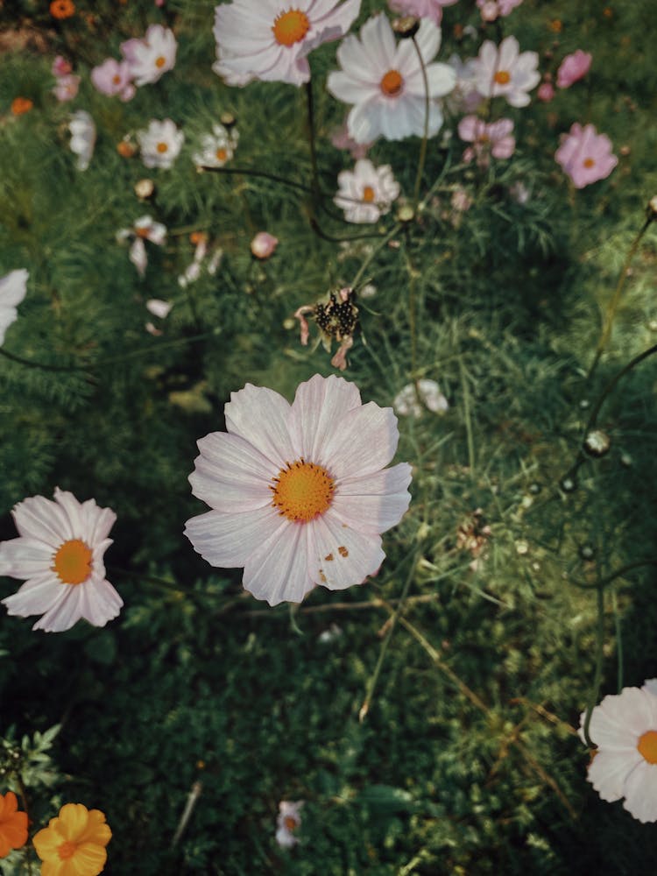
From the image, the width of the central disc florets seen at (302, 491) is estimated at 1.9 cm.
A grasp on the white cosmos flower seen at (299, 488) requires a jaw opening of about 6.8 cm.
The real-world length of the pink-tinged petal seen at (231, 534) comes to approximately 3.2 cm.
A string stretched from the pink-tinged petal seen at (231, 534) to the central disc florets seen at (302, 491) would measure 2.6 cm.
The range from the camera to the central disc florets seen at (302, 491) is 22.7 cm.
